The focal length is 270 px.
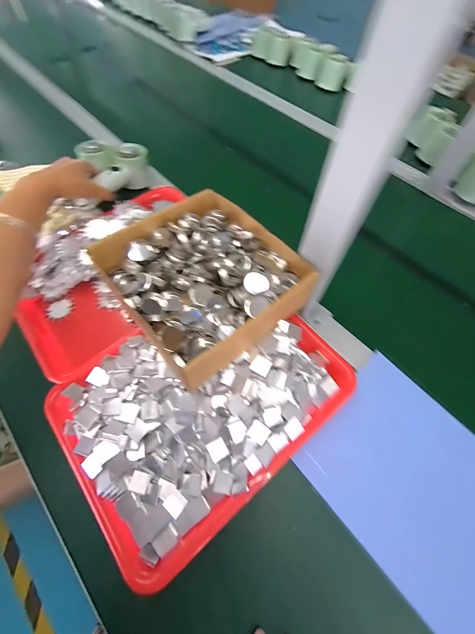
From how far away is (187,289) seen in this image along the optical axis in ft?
1.19

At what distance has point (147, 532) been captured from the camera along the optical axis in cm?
28.5

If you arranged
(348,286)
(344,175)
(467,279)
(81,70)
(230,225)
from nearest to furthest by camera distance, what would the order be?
(344,175) → (230,225) → (467,279) → (348,286) → (81,70)

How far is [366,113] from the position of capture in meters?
0.19

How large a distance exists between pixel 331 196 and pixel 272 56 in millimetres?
863

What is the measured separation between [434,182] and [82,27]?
173.3 centimetres

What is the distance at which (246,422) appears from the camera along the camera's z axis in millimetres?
318

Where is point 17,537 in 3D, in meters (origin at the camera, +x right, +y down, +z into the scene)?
(-0.685, 0.687, 0.830)

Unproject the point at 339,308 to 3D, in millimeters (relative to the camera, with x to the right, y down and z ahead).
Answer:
(313, -27, 816)

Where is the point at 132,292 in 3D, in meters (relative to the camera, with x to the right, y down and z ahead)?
(-0.130, -0.030, 0.329)

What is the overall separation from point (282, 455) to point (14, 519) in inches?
41.09

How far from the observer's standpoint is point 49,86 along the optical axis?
43.64 inches

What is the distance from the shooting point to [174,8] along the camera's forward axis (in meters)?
0.83

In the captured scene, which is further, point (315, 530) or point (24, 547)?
point (24, 547)

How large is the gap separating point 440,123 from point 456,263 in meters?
0.31

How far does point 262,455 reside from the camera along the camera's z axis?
309mm

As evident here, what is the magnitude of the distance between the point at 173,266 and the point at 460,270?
2.111ft

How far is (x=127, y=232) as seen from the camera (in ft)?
1.10

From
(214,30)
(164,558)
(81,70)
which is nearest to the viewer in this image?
(164,558)

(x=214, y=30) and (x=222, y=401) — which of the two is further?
(x=214, y=30)

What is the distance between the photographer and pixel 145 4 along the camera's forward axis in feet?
3.23

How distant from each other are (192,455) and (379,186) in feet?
1.14

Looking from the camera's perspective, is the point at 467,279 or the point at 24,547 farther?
the point at 24,547
